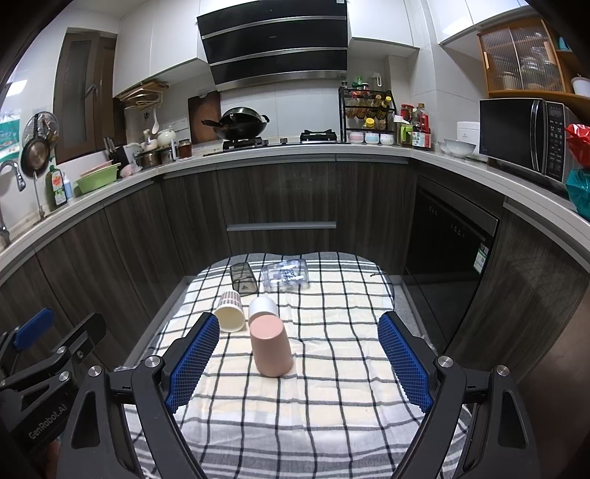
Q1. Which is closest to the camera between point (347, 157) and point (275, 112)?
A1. Point (347, 157).

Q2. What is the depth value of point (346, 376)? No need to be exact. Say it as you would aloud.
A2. Thirty-seven centimetres.

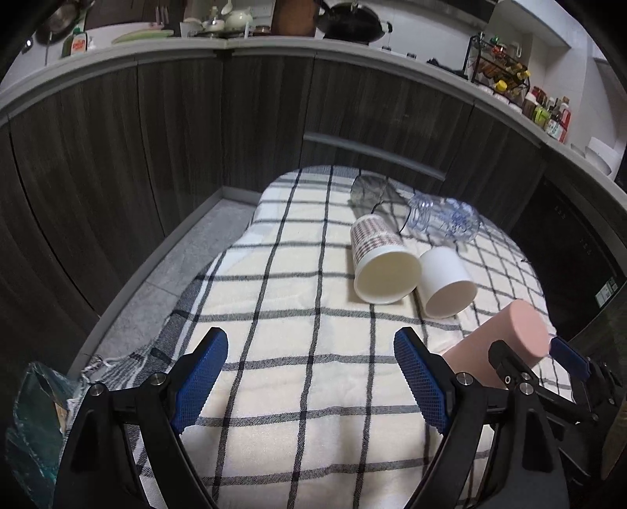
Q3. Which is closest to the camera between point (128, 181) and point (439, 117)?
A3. Point (128, 181).

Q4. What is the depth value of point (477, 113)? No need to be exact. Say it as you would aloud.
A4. Fifty-nine centimetres.

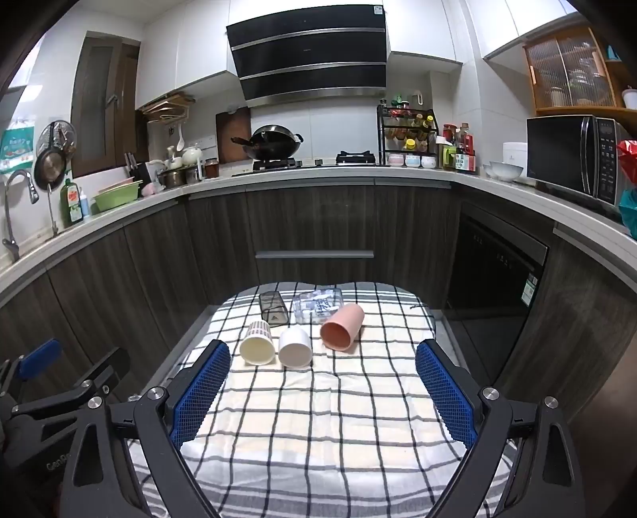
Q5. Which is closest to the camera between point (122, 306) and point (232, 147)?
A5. Point (122, 306).

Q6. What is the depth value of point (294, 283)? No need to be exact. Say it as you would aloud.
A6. Eighty-one centimetres.

